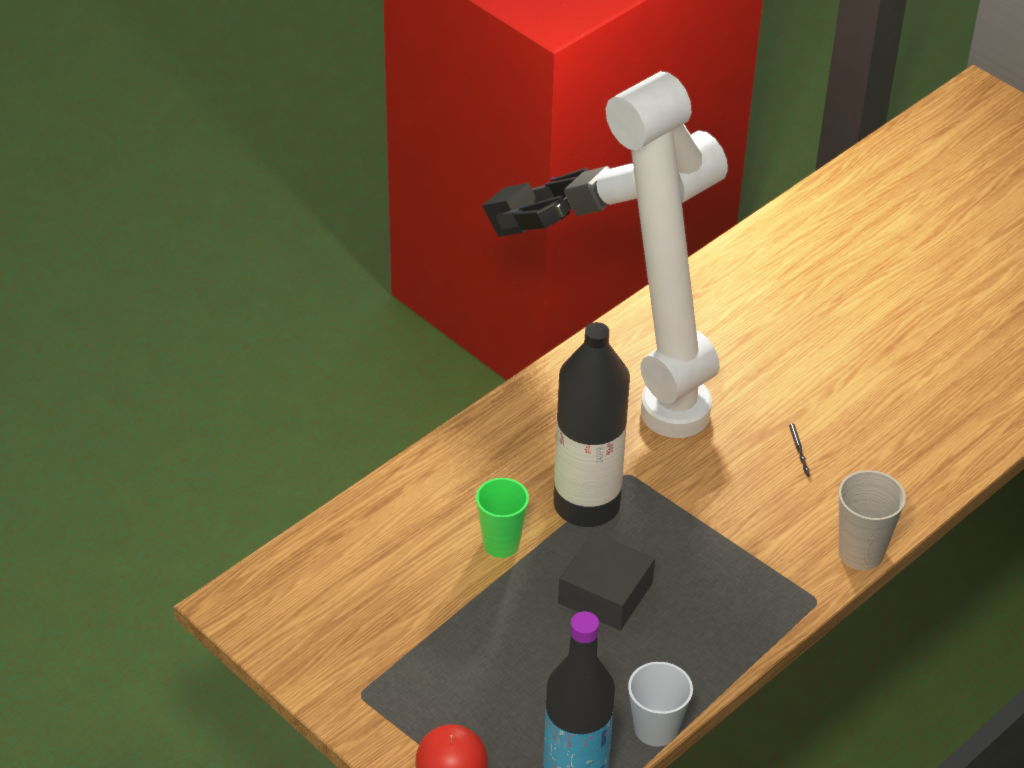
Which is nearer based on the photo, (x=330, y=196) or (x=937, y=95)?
(x=937, y=95)

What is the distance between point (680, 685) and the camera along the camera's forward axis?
2722 millimetres

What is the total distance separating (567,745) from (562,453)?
0.454 meters

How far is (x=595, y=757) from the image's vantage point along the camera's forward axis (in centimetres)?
259.9

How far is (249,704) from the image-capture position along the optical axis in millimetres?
3696

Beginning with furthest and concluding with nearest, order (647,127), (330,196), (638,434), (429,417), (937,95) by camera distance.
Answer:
1. (330,196)
2. (429,417)
3. (937,95)
4. (638,434)
5. (647,127)

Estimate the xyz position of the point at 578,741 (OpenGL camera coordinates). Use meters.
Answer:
(0.074, -0.400, -2.569)

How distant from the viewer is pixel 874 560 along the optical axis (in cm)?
291.7

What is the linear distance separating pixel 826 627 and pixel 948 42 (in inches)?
94.45

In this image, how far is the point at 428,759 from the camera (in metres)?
2.634

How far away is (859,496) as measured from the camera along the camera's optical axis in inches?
115.12

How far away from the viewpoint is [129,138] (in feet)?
15.399

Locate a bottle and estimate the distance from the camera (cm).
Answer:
(579, 703), 252.9 cm

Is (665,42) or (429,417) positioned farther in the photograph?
(429,417)

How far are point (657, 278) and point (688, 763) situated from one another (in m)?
1.007

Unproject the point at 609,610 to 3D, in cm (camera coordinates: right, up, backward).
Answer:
(12.0, -28.0, -283.9)

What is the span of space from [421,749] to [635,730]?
0.267 metres

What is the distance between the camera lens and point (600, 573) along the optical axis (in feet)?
9.364
